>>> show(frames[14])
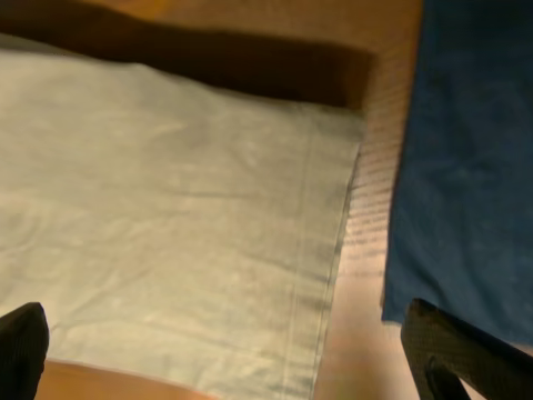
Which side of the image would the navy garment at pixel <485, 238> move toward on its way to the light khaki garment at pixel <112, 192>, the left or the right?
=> left
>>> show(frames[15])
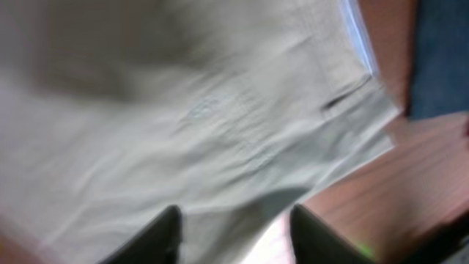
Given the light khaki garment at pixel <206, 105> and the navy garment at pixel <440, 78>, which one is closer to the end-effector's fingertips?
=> light khaki garment
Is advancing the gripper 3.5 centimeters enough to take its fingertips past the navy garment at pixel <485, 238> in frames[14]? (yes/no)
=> no
